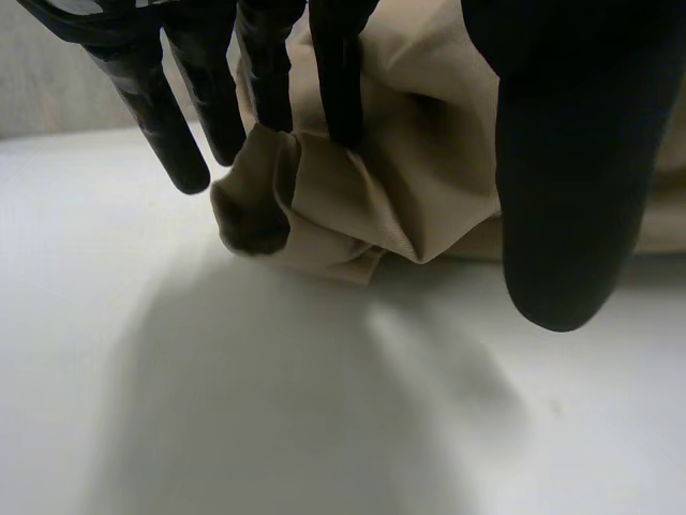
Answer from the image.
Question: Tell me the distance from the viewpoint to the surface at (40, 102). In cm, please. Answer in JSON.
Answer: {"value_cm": 58.6}

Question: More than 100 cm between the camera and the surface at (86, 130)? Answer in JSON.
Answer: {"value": false}

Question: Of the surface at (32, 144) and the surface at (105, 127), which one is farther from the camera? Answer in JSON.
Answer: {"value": "surface at (105, 127)"}

